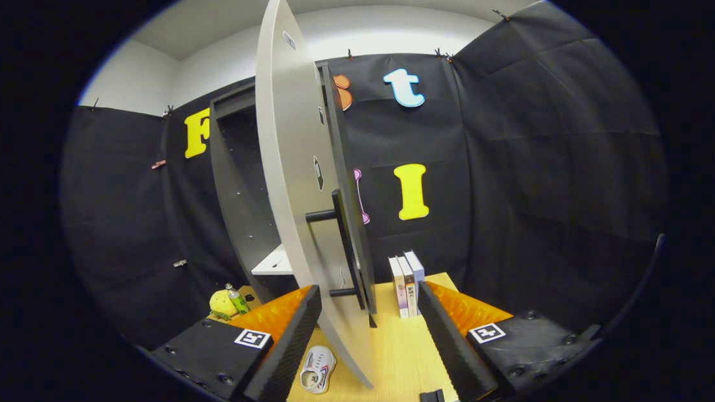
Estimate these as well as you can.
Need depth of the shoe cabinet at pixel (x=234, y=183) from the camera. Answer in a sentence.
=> Judging by eye, the shoe cabinet at pixel (x=234, y=183) is 22.3in from the camera.
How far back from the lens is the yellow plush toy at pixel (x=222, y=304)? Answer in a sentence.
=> From the lens, the yellow plush toy at pixel (x=222, y=304) is about 24.8in away.
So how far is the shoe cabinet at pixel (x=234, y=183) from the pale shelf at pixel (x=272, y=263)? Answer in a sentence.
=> distance from the shoe cabinet at pixel (x=234, y=183) to the pale shelf at pixel (x=272, y=263) is roughly 12.2in
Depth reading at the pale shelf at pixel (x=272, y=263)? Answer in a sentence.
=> The depth of the pale shelf at pixel (x=272, y=263) is 23.7in.
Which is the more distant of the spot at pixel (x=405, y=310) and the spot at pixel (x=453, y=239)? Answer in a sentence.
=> For the spot at pixel (x=405, y=310) versus the spot at pixel (x=453, y=239), the deeper object is the spot at pixel (x=453, y=239).
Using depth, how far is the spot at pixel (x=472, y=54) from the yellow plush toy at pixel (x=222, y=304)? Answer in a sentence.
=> As the crow flies, the spot at pixel (x=472, y=54) to the yellow plush toy at pixel (x=222, y=304) is 67.3in.
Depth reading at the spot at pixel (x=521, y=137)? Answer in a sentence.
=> The camera depth at the spot at pixel (x=521, y=137) is 24.1in.
